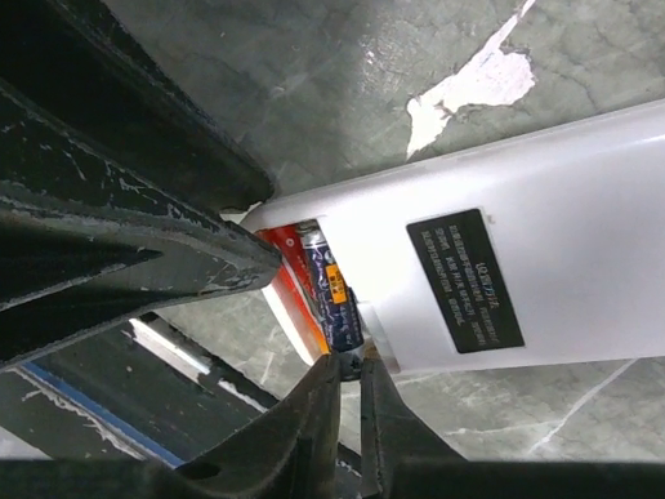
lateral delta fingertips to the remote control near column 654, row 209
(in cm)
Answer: 5.9 cm to the right
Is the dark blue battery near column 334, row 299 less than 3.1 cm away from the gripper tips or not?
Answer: Yes
